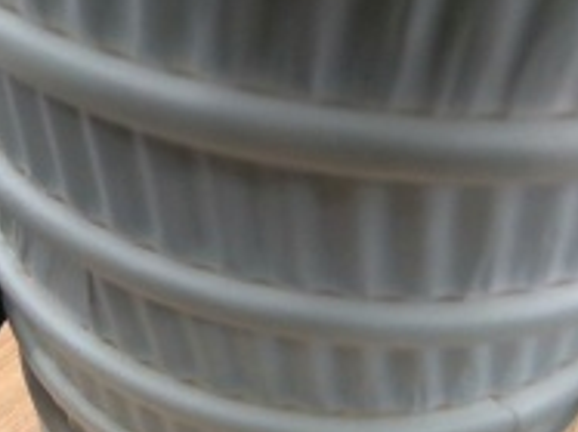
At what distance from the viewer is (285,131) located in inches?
1.71

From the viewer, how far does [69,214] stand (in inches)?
2.13

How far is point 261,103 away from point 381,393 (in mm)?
29

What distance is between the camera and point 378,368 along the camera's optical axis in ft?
0.189

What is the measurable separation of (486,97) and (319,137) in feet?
0.035

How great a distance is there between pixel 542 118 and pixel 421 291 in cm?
1.6

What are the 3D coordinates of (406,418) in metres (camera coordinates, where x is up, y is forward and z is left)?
(-0.018, 0.062, -0.010)

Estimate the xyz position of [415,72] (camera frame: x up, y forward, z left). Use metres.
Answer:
(0.009, 0.041, -0.008)

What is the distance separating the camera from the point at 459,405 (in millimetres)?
63

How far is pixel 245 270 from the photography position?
5.2 cm

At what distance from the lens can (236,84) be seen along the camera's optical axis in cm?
4.3

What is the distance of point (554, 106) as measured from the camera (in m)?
0.043

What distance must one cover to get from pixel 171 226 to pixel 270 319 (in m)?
0.011

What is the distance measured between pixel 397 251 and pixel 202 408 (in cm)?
2.4

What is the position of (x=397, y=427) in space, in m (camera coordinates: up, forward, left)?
(-0.019, 0.062, -0.010)

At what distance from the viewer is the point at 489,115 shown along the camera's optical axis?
0.043 metres

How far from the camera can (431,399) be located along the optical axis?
61 mm
